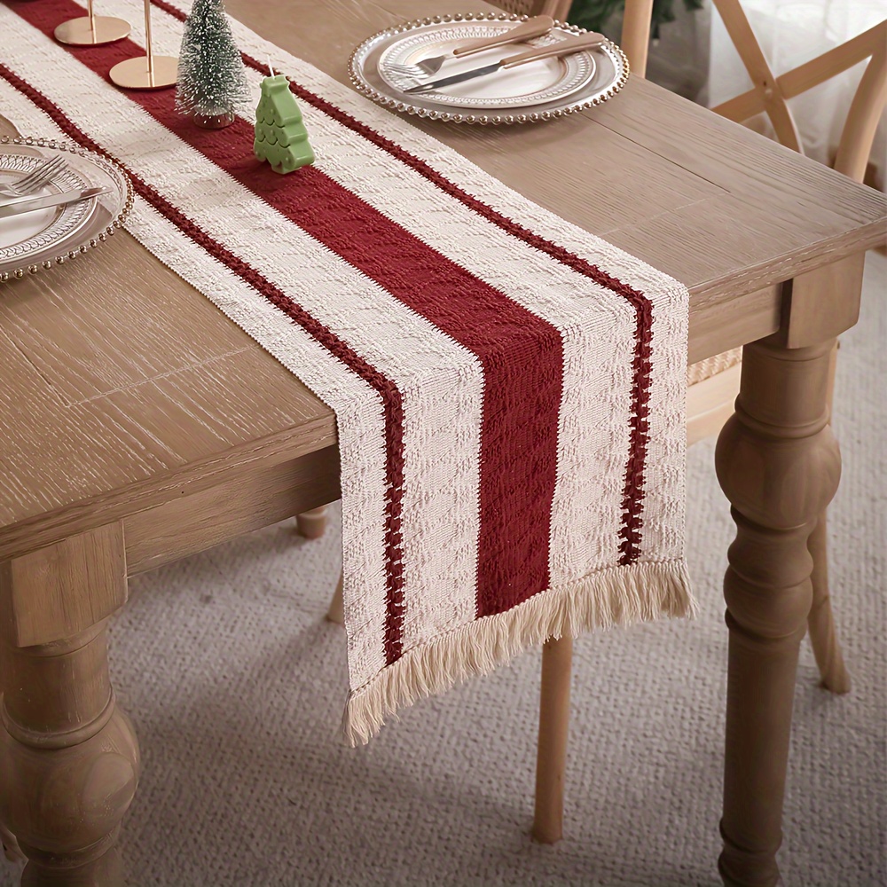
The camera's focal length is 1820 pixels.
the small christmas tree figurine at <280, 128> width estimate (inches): 1.9
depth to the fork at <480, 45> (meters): 2.049
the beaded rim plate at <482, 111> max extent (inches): 11.9
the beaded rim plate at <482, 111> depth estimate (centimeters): 195.1
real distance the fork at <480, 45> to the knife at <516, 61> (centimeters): 5.9
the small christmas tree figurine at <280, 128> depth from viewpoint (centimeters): 182.6
